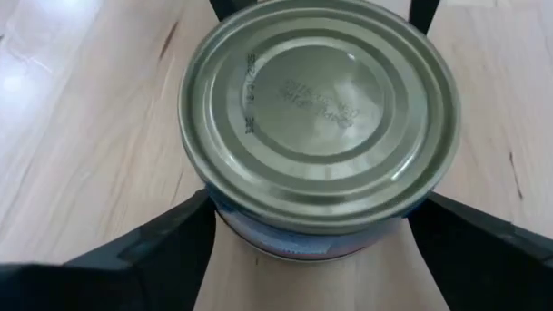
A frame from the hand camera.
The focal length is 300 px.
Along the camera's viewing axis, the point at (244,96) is 7.9 centimeters out.
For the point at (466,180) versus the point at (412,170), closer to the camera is the point at (412,170).
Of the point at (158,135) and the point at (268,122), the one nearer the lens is the point at (268,122).
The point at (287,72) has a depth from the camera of 8.1 centimeters.
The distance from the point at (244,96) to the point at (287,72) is 1.4 centimeters.
